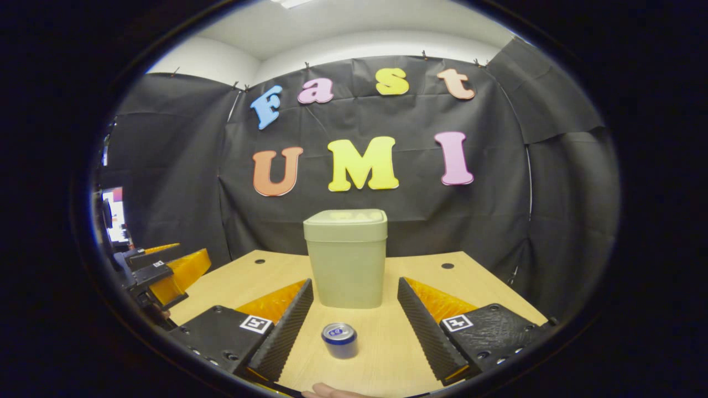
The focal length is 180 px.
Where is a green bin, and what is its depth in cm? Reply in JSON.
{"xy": [345, 258], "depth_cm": 38.7}
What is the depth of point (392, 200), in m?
0.820
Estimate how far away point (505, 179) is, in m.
0.643
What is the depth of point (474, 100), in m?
0.628
